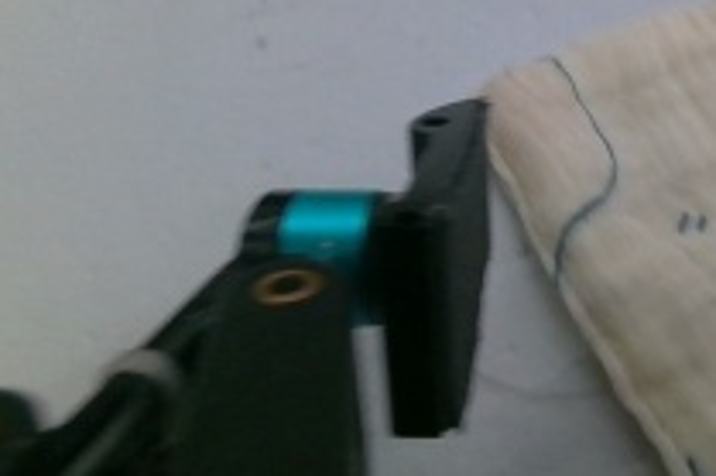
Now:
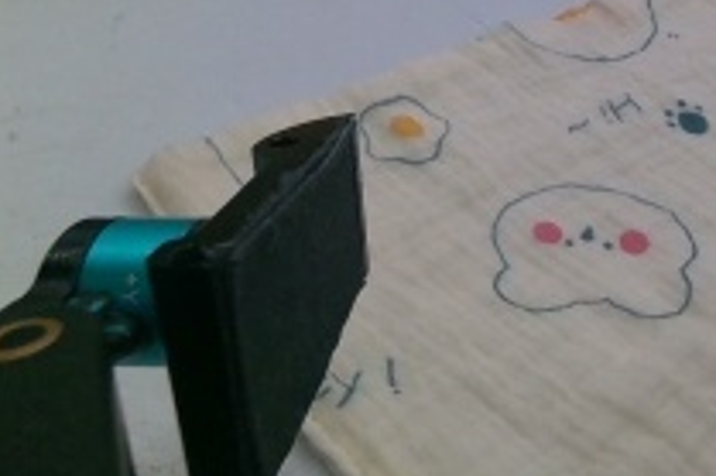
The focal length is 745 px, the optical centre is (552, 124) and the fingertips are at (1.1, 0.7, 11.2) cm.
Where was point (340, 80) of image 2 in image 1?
out of view
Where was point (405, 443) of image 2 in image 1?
out of view
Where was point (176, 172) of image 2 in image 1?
[522, 111]
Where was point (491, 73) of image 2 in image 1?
out of view
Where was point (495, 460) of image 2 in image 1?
out of view
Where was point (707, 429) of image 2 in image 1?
out of view
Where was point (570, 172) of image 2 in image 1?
out of view
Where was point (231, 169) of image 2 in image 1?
[589, 110]
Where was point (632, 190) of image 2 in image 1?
out of view
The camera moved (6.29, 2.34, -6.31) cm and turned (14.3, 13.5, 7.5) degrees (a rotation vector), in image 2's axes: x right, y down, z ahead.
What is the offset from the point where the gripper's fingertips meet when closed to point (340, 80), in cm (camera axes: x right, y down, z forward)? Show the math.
In image 1: out of view, so can't triangulate
Depth ≈ 24.0 cm
Right of the camera = (x − centre x) × depth ÷ focal length = (340 − 552) × 24.0 ÷ 745 = -6.8 cm
Down from the camera = (y − centre y) × depth ÷ focal length = (80 − 124) × 24.0 ÷ 745 = -1.4 cm
From the fingertips = (right, down, depth) − fingertips = (-6.8, -1.4, 24.0) − (1.1, 0.7, 11.2) = (-7.9, -2.1, 12.8) cm
Would closing now pinch that exact spot? no
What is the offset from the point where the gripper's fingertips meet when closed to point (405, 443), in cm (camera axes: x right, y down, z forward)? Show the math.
In image 1: out of view, so can't triangulate
Depth ≈ 15.1 cm
Right of the camera = (x − centre x) × depth ÷ focal length = (405 − 552) × 15.1 ÷ 745 = -3.0 cm
Down from the camera = (y − centre y) × depth ÷ focal length = (443 − 124) × 15.1 ÷ 745 = 6.5 cm
From the fingertips = (right, down, depth) − fingertips = (-3.0, 6.5, 15.1) − (1.1, 0.7, 11.2) = (-4.1, 5.8, 3.9) cm
Would closing now pinch that exact spot? no
